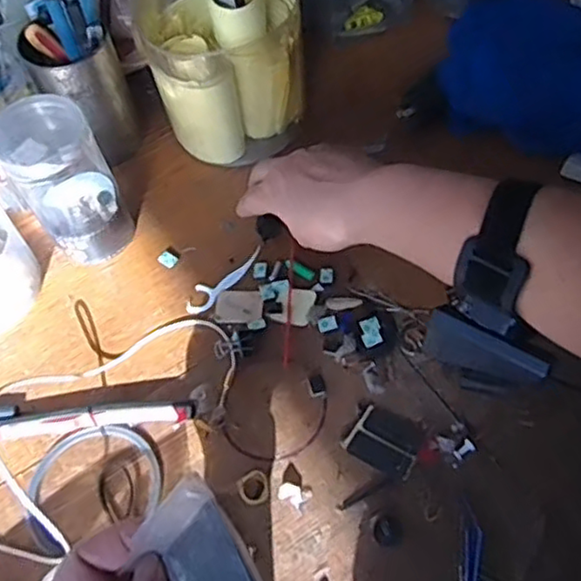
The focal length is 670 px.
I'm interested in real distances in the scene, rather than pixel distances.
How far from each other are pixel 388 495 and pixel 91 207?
324mm

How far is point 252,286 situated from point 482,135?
0.768ft

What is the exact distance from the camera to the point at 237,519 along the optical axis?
42.4cm

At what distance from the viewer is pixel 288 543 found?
41.6cm

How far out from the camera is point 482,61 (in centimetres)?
55.4

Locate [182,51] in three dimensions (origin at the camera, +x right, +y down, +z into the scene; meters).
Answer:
(-0.082, -0.182, 0.503)

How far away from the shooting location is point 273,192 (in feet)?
1.431

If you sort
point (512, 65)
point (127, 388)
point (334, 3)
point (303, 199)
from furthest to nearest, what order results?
point (334, 3), point (512, 65), point (127, 388), point (303, 199)

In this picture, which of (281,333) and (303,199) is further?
(281,333)

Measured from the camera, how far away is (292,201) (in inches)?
16.68

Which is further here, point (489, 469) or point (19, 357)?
point (19, 357)

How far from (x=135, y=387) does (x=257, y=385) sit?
0.086 meters

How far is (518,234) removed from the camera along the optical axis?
32.9cm

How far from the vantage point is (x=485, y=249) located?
1.092 ft

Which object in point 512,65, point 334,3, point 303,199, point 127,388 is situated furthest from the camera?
point 334,3

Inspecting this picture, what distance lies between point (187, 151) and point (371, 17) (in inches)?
8.50

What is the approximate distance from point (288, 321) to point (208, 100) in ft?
0.607

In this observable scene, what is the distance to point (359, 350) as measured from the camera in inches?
18.42

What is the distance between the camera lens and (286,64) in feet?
1.696

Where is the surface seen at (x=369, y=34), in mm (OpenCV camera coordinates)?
(76, -245, 626)

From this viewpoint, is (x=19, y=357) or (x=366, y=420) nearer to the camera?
(x=366, y=420)

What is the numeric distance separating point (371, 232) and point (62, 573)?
9.16 inches

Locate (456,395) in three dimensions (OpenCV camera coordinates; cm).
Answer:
(11.2, 7.1, 45.2)
